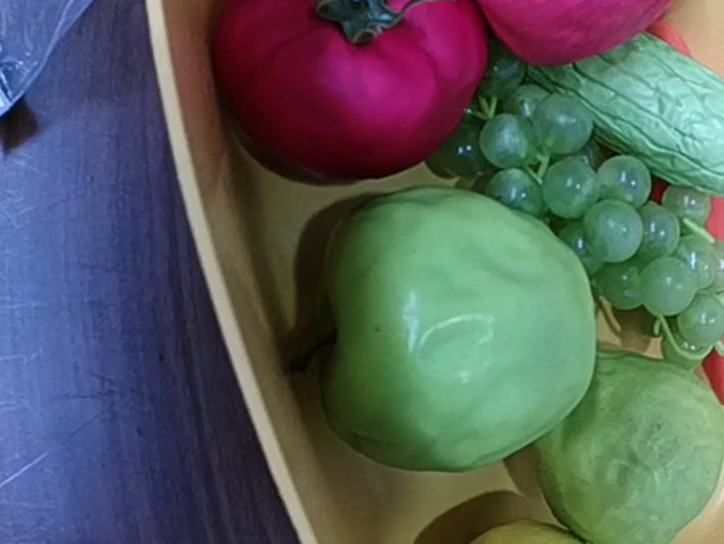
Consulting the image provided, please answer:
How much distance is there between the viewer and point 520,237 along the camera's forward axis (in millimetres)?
120

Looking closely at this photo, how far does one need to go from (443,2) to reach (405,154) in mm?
42

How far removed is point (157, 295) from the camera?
0.565 feet

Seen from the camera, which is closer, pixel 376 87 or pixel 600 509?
pixel 376 87

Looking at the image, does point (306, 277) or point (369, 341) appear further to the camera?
point (306, 277)

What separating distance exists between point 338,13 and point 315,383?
112 millimetres

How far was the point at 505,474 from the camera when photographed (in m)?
0.191

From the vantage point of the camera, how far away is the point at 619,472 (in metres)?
0.141

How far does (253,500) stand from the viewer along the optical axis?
0.175m

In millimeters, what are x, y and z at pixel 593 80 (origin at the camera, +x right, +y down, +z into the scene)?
(72, -61, 152)

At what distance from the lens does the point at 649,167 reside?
158 millimetres

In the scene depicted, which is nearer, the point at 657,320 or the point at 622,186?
the point at 622,186

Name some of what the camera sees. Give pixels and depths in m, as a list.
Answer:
- tomato [349, 47]: 0.121 m
- green apple [453, 327]: 0.109 m

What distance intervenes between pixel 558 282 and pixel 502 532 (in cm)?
9.3

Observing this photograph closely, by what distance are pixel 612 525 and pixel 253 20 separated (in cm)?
17.5

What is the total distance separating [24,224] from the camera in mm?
163

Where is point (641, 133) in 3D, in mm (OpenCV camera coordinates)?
(86, -44, 149)

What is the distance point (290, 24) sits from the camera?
12.2 cm
